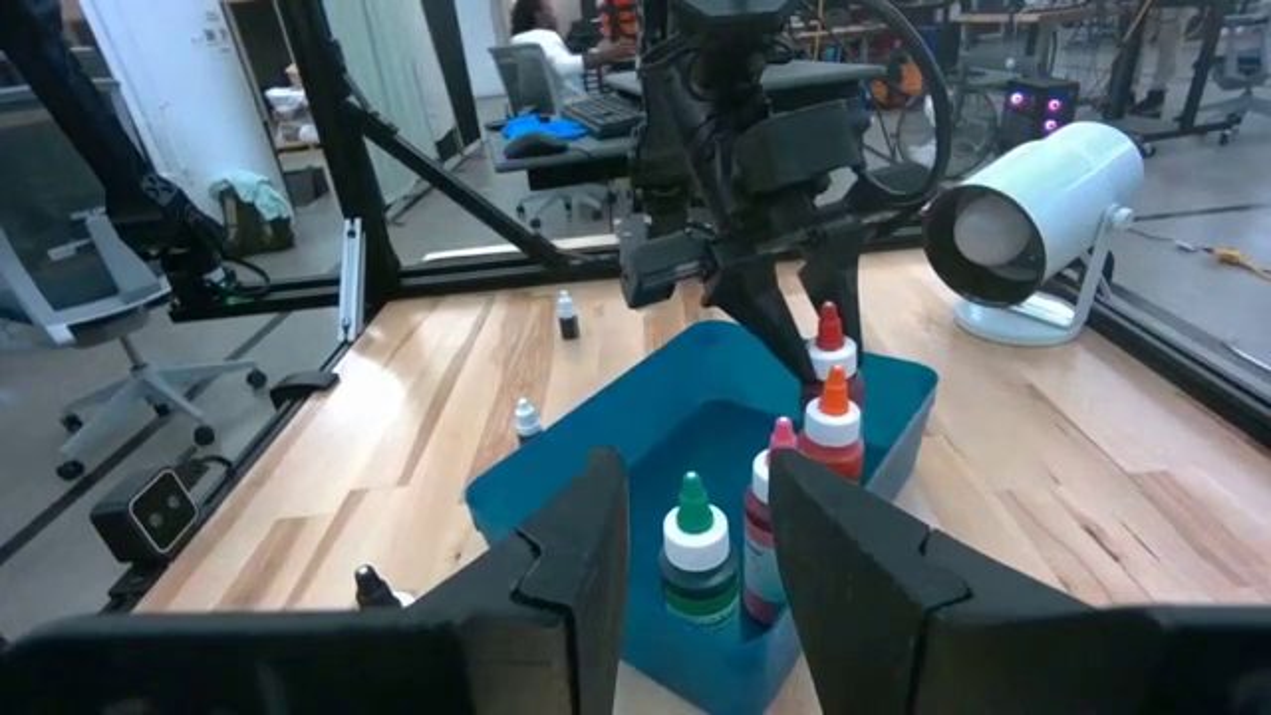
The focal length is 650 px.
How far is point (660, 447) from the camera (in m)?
0.484
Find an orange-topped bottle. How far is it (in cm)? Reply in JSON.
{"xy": [831, 443], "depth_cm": 32.5}
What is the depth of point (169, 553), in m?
0.423
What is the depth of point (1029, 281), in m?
0.514
